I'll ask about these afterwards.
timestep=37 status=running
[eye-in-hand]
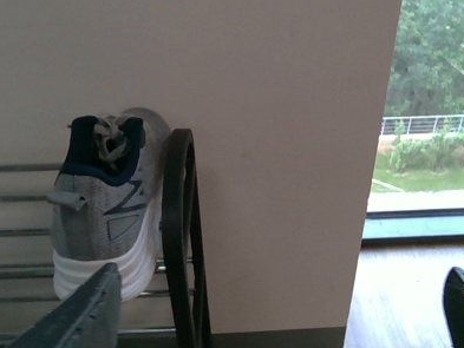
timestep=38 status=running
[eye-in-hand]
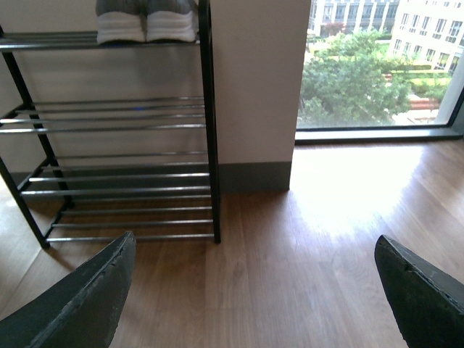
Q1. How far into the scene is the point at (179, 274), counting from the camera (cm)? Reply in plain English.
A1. The point at (179, 274) is at a depth of 70.0 cm.

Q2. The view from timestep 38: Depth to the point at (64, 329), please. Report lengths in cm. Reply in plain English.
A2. Measured from the camera, the point at (64, 329) is 6.3 cm away.

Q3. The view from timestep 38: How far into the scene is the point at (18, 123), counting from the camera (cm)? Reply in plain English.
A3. The point at (18, 123) is at a depth of 69.7 cm.

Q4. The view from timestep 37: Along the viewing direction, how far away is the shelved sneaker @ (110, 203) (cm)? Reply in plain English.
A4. From the lens, the shelved sneaker @ (110, 203) is about 34.6 cm away.

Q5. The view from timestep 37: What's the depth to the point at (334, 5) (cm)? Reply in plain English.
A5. The distance from the camera to the point at (334, 5) is 49.1 cm.

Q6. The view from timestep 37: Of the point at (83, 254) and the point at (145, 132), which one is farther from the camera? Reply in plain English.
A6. Of the point at (145, 132) and the point at (83, 254), the one sitting further away is the point at (145, 132).

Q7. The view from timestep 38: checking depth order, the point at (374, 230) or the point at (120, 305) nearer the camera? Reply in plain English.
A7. From the camera's viewpoint, the closer of the point at (374, 230) and the point at (120, 305) is the point at (120, 305).

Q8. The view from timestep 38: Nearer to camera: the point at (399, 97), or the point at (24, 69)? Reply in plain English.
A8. Of the point at (399, 97) and the point at (24, 69), the shallower in depth is the point at (24, 69).

